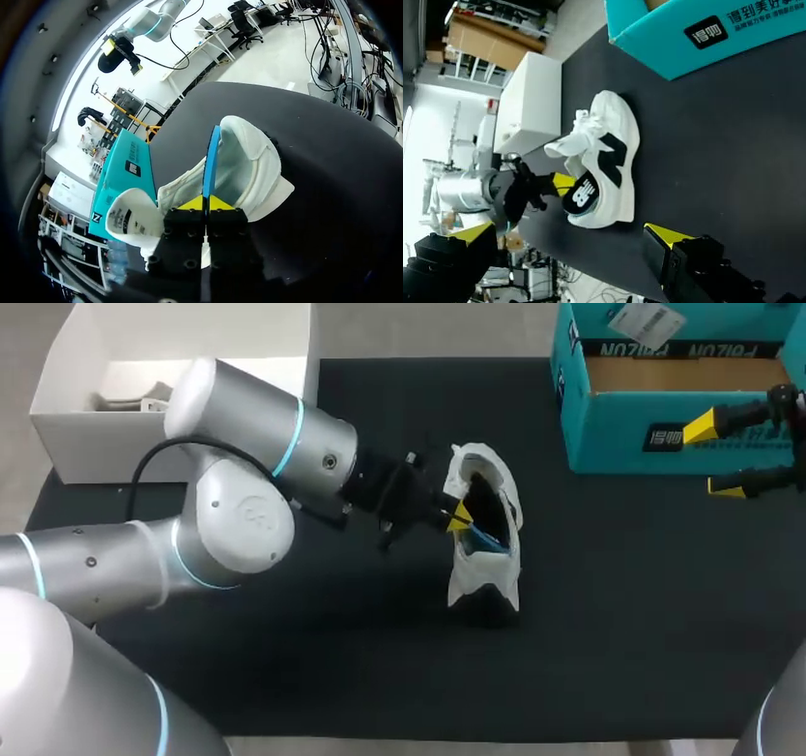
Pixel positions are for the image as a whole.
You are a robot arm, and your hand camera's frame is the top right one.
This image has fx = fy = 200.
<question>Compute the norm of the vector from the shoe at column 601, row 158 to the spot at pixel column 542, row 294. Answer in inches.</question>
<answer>80.6 in</answer>
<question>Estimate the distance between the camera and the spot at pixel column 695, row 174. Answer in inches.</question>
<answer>12.2 in</answer>
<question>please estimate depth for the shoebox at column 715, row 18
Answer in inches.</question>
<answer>7.9 in</answer>
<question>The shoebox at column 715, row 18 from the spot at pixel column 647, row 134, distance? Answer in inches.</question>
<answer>10.0 in</answer>
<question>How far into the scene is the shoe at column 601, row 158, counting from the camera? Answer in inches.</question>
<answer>14.7 in</answer>
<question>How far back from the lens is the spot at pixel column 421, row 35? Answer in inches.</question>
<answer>99.0 in</answer>
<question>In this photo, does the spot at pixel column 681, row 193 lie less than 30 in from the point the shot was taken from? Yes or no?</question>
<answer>Yes</answer>
